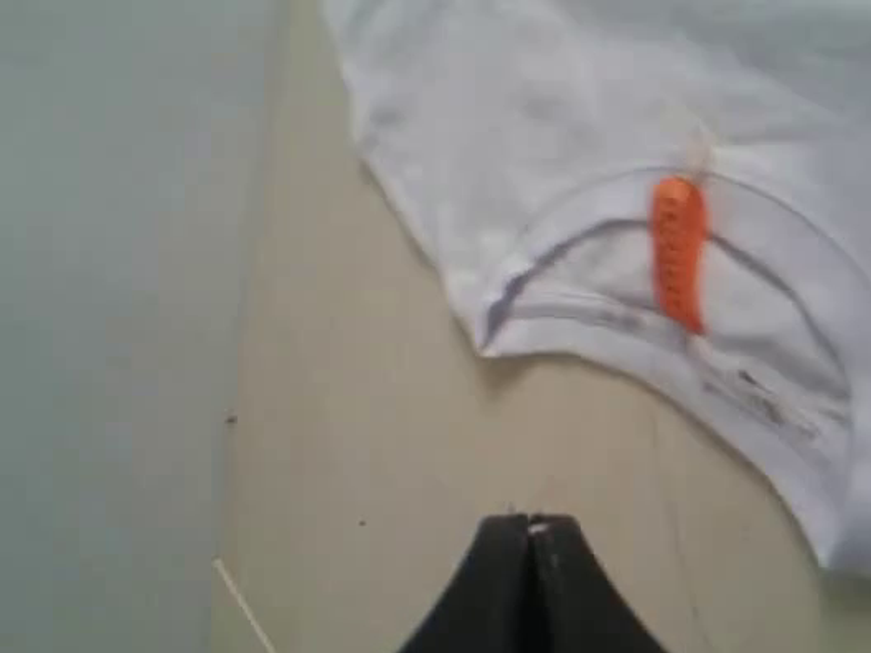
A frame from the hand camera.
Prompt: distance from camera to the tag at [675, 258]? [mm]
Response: 262 millimeters

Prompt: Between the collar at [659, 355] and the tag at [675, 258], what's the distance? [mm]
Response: 38 millimeters

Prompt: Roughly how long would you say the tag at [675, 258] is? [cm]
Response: 4.8 centimeters

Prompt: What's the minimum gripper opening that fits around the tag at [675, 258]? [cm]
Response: 1.6 centimeters

